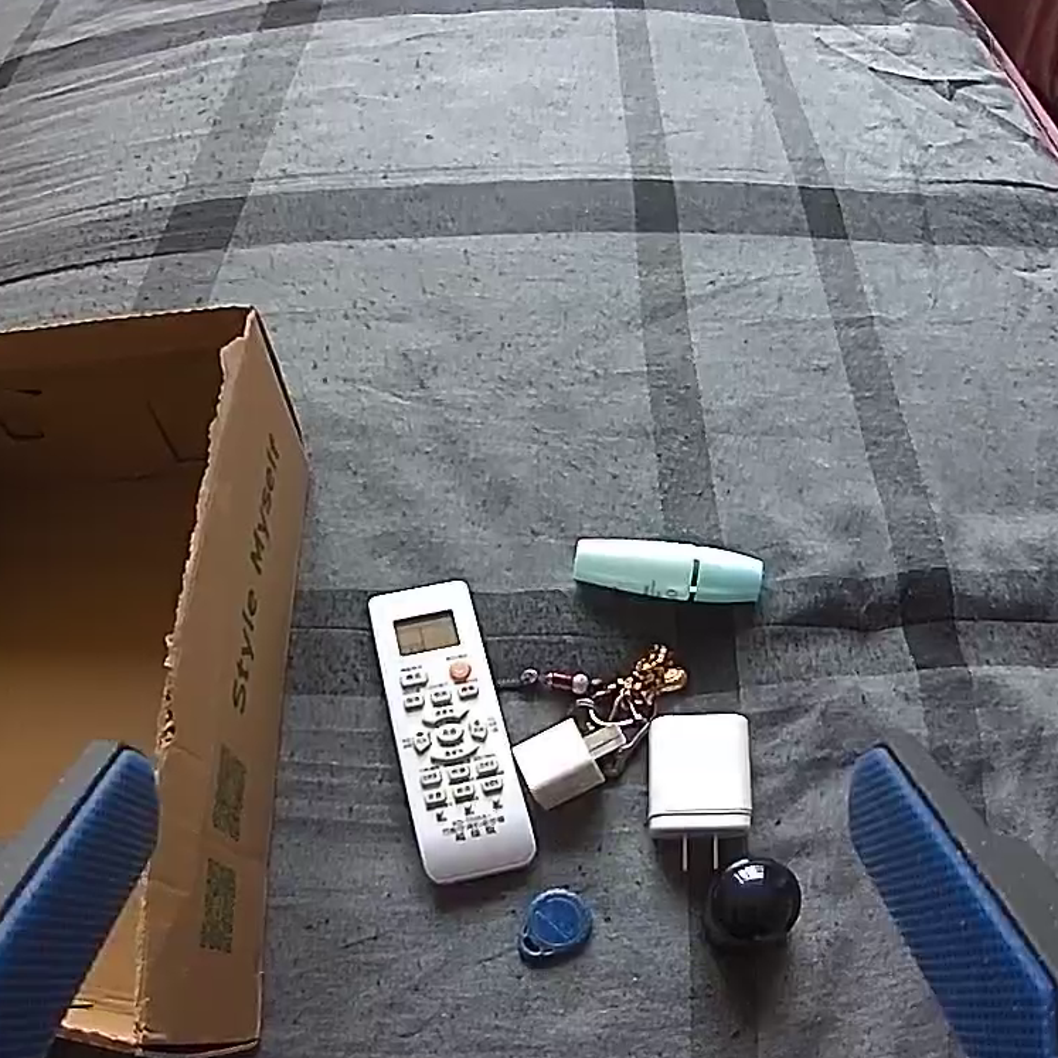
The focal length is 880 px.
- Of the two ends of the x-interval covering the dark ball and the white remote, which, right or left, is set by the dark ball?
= right
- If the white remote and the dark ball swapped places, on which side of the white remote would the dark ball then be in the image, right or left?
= left
